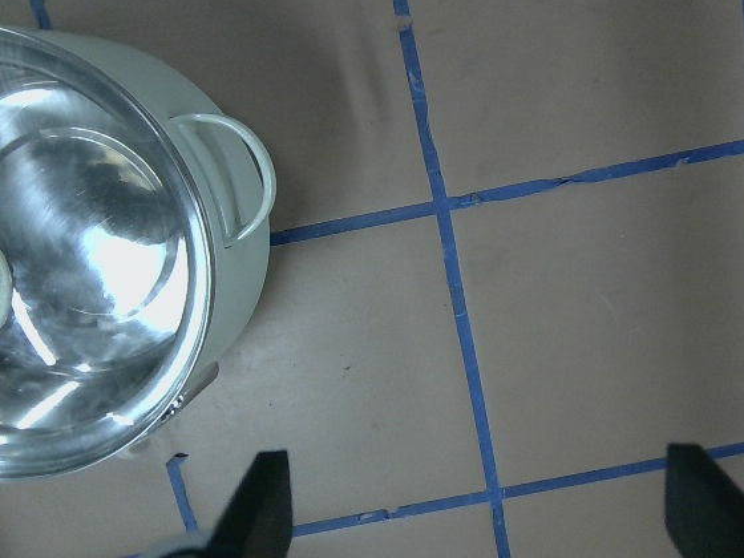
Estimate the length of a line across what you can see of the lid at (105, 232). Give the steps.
Physical size ≈ 20.9 cm
Endpoints: (105, 76), (105, 456)
Size in the image = 456 − 76 = 380 px
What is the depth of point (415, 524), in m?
0.498
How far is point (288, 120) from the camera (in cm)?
43.4
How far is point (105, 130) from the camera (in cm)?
38.6
